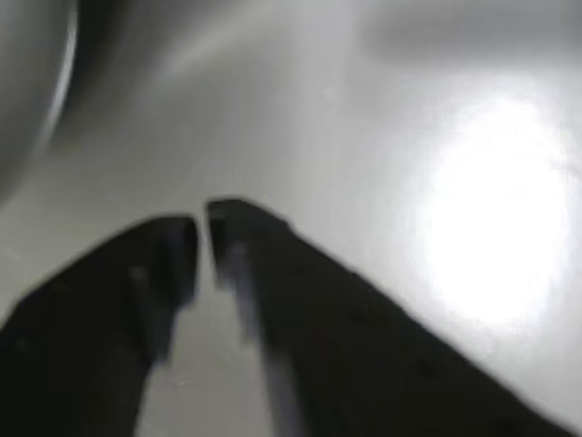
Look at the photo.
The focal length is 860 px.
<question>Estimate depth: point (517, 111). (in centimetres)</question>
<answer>12.9</answer>
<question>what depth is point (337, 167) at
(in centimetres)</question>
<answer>15.6</answer>
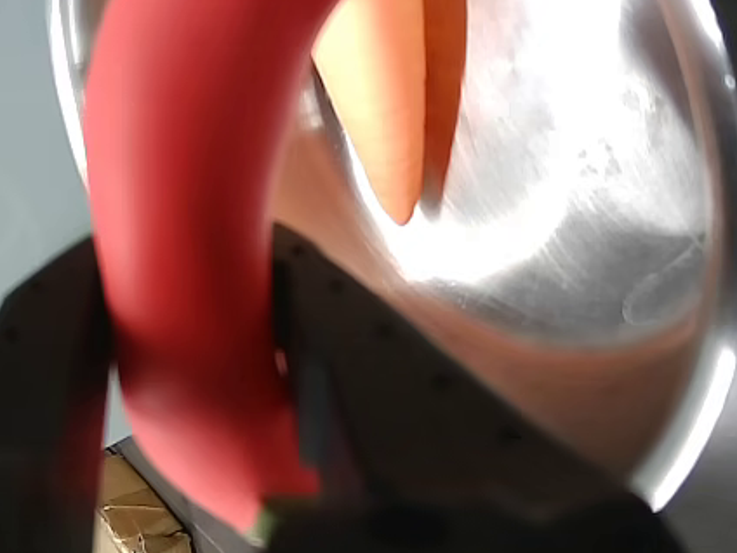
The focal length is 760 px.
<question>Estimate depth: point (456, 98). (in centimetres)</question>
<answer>23.7</answer>
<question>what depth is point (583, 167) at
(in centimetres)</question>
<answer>21.7</answer>
